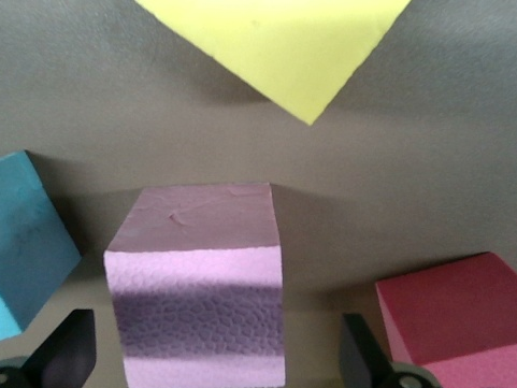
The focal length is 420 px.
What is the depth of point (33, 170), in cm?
19.4
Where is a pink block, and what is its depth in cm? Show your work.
Position in the image: (194, 255)
Endpoints: (110, 291), (280, 284)
Size in pixels = √((280 − 110)² + (291 − 284)²) = 170 px
Real size ≈ 5.7 cm
Depth = focal length × real size ÷ size in pixels = 420 × 5.7 ÷ 170 = 14.1 cm
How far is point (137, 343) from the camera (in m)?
0.14
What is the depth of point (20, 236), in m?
0.17
